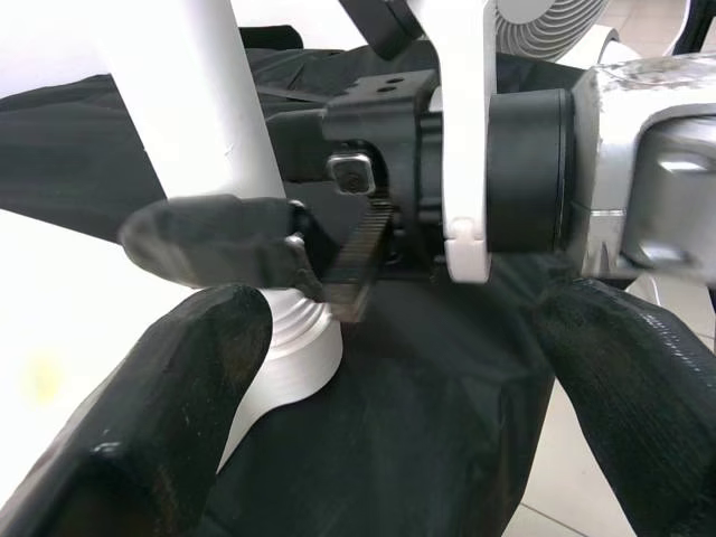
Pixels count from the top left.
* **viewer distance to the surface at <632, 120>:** 3.8 in
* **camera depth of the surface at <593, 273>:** 4.5 in
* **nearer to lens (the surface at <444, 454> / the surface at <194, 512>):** the surface at <194, 512>
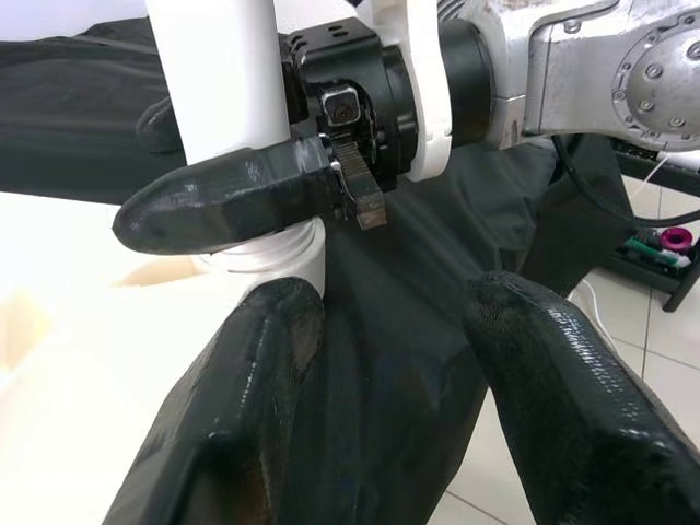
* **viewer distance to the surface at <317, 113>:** 5.9 in
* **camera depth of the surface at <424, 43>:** 5.7 in
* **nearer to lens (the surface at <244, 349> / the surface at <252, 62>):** the surface at <244, 349>
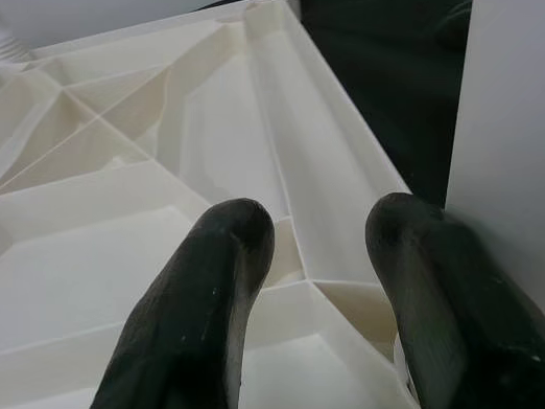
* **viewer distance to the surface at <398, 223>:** 3.3 in
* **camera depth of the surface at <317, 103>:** 10.8 in
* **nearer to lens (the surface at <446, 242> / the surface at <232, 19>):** the surface at <446, 242>
